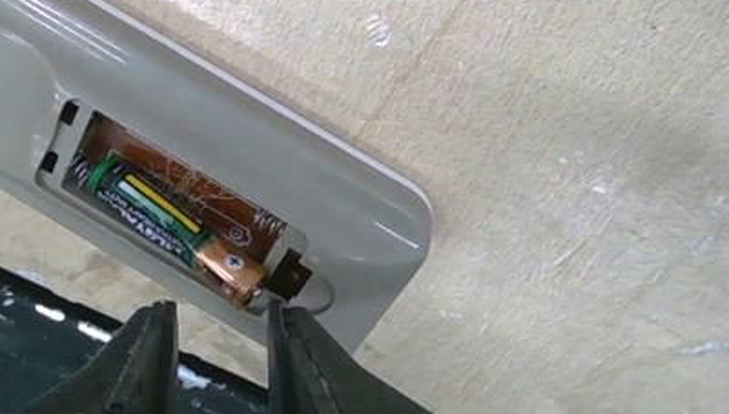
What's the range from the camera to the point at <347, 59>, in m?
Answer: About 0.162 metres from the camera.
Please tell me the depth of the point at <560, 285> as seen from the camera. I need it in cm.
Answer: Estimated at 17.9 centimetres.
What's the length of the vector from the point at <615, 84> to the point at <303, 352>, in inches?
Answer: roughly 3.3 inches
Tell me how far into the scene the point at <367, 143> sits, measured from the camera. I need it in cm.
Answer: It's roughly 16.9 centimetres from the lens.
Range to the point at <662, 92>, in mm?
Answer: The depth is 158 millimetres.
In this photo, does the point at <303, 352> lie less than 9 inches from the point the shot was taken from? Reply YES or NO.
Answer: YES
